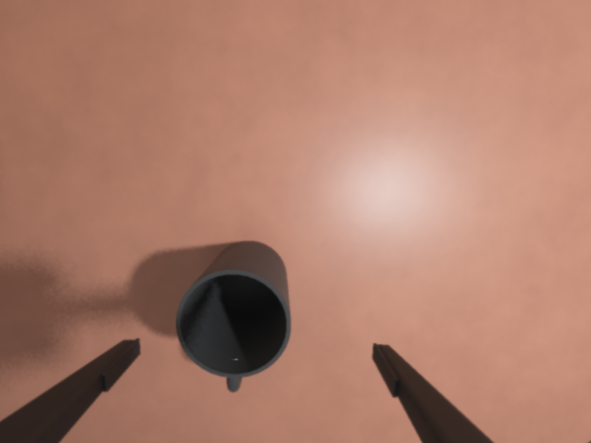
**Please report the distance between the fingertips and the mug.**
Something like 7.0 inches.

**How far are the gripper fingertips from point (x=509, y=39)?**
About 13.8 inches from point (x=509, y=39).

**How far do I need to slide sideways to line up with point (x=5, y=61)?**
9.5 inches left, approximately.

